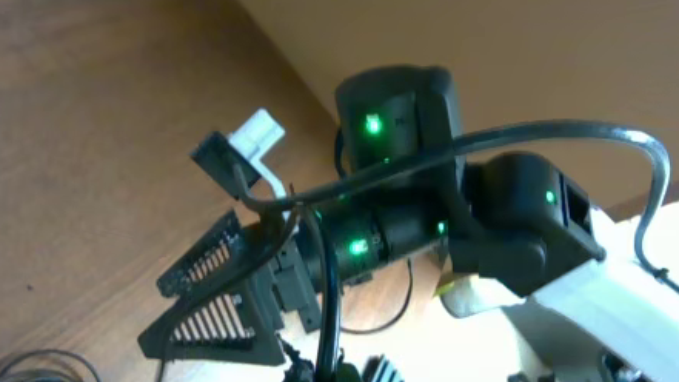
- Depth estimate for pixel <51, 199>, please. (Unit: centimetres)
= 53.7
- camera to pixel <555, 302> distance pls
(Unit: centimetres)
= 31.7
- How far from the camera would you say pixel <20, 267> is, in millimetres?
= 483
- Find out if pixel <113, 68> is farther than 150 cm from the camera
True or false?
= False
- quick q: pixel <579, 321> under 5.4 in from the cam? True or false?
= False
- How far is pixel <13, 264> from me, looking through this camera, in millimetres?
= 479
